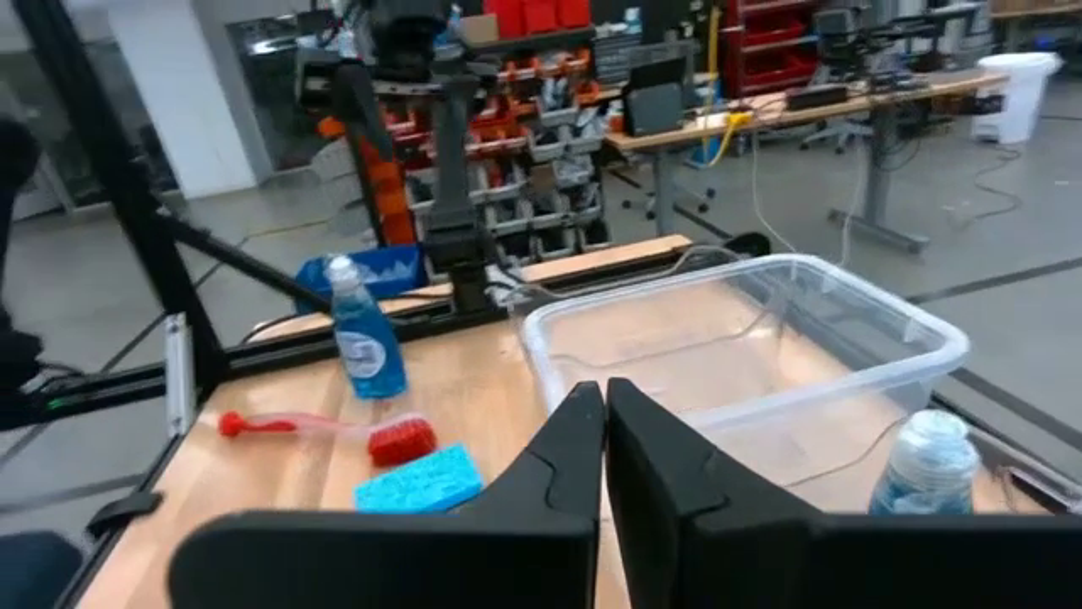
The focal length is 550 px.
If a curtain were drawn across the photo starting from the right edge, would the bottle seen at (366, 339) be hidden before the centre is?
no

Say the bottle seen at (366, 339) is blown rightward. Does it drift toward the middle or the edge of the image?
the middle

